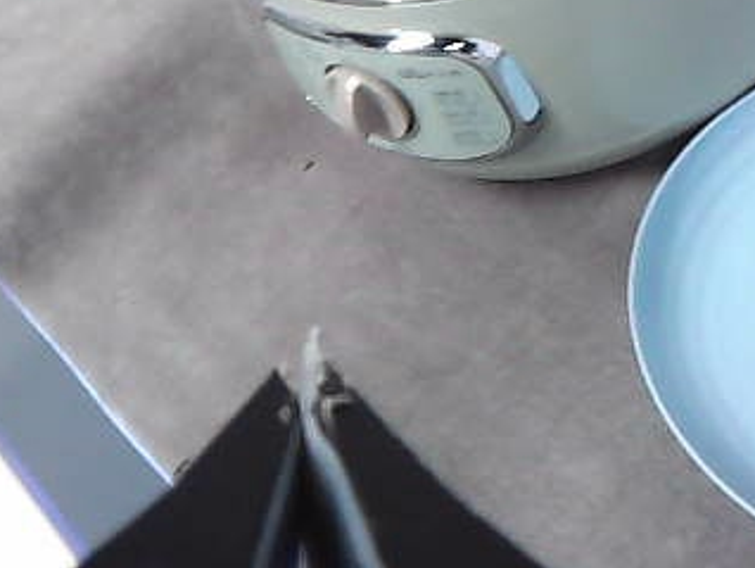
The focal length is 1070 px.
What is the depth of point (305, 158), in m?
0.534
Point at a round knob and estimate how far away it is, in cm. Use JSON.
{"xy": [364, 101], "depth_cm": 40.9}
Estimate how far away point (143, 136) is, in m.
0.596
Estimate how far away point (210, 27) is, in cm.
62.2
